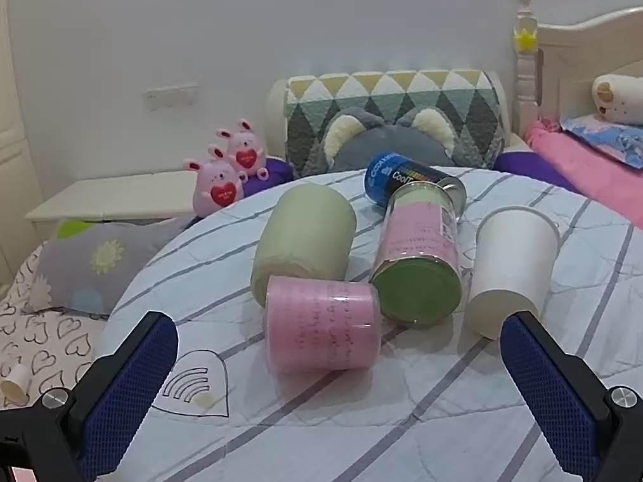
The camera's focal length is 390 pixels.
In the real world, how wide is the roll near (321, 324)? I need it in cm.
6.7

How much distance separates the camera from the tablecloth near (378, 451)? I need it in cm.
17.7

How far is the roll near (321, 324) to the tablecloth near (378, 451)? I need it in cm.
8.1

